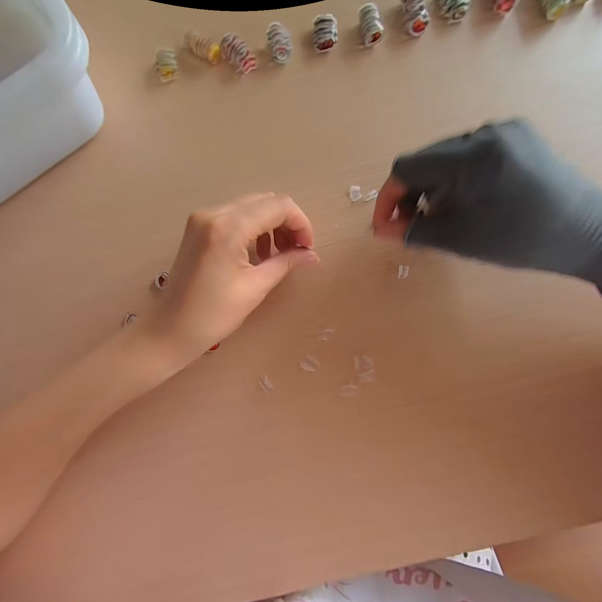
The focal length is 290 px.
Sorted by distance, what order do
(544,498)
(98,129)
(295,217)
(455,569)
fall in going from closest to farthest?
(295,217)
(544,498)
(98,129)
(455,569)

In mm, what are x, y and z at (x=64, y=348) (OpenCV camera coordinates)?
(-245, 49, 292)

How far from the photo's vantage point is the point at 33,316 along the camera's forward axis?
0.28 meters

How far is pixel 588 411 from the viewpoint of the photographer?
0.22 m

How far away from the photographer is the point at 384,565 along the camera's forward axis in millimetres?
235

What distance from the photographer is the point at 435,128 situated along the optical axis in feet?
0.78

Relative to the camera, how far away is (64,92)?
0.641ft

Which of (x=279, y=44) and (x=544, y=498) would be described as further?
(x=279, y=44)

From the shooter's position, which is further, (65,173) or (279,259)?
(65,173)

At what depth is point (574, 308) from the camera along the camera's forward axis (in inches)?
8.40

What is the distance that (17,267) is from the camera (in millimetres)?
268

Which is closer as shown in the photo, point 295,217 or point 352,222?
point 295,217

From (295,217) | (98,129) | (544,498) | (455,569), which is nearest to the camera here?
(295,217)

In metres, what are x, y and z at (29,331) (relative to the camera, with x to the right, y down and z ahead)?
(-0.267, 0.029, 0.278)

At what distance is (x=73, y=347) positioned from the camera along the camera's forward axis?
0.29 meters

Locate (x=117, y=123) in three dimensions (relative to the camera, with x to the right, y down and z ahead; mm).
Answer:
(-160, -155, 247)

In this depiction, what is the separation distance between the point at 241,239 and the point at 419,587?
12.03 inches

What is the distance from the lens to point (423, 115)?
9.53 inches

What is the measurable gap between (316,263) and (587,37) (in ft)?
1.00

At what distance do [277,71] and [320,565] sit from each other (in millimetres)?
419

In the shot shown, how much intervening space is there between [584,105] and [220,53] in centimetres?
31.1

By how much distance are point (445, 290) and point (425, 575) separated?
238 mm

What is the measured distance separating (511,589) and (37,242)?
50.4 centimetres
